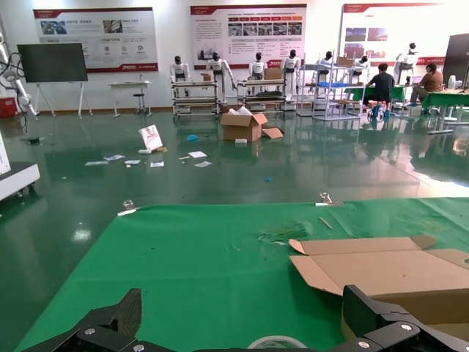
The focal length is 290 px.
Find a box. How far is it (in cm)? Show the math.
Position in the image: (238, 126)
Edges: (222, 127), (261, 127)
Size in the image = 261 - 222 = 39 px
Actual size ~ 57.4 cm
Depth = focal length * actual size / size in the image = 290 * 57.4 / 39 = 426.8 cm
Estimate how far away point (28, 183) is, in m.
2.484
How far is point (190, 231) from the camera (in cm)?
69.4
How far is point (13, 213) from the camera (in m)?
2.198
